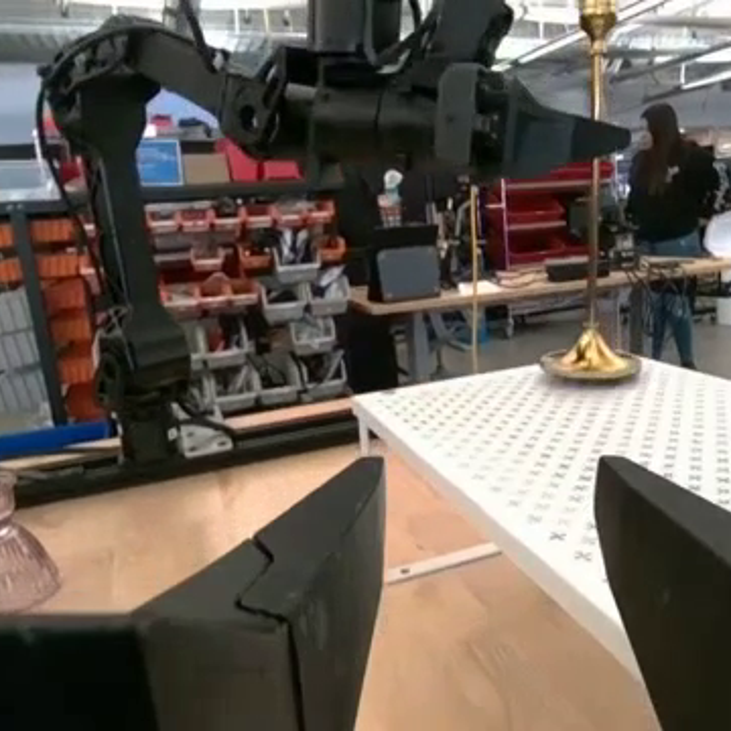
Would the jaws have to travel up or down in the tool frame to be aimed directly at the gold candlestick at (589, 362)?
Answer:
down
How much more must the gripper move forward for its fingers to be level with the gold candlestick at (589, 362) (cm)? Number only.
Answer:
31.9
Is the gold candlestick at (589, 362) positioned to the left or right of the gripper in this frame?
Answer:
right
